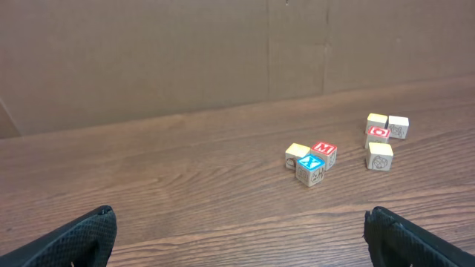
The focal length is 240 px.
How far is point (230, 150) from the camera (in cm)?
44.7
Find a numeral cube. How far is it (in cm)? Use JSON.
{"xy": [378, 133], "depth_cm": 39.5}
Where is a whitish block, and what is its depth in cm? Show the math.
Pixel: (310, 164)
Edge pixels: (308, 185), (312, 155)
Size in pixels = sqrt((312 - 308)^2 + (185 - 155)^2) = 30 px
Actual size: about 4.4 cm
Distance = focal length * actual size / size in pixels = 240 * 4.4 / 30 = 35.2 cm
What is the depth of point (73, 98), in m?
0.59
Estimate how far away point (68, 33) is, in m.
0.52
